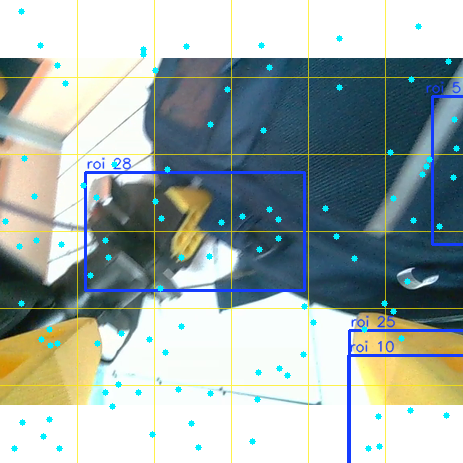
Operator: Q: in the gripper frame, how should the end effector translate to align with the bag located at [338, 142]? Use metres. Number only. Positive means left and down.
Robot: [-0.070, -0.028]
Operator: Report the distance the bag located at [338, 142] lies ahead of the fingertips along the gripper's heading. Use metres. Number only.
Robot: 0.122
